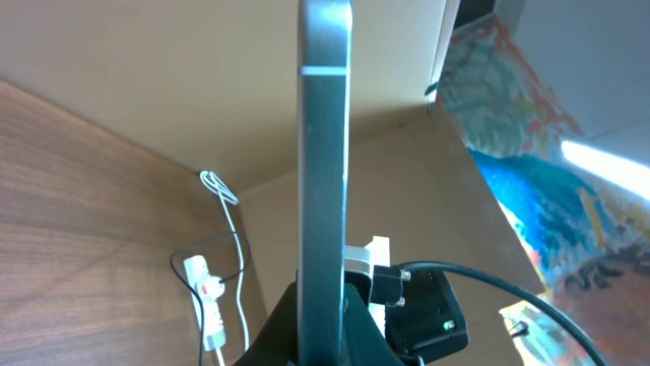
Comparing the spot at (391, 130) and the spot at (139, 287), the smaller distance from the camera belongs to the spot at (139, 287).
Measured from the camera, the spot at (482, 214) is 94.3 centimeters away.
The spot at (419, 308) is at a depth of 25.0 centimeters.
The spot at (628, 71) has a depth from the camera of 198.9 centimeters.
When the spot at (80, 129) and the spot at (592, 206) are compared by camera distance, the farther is the spot at (592, 206).
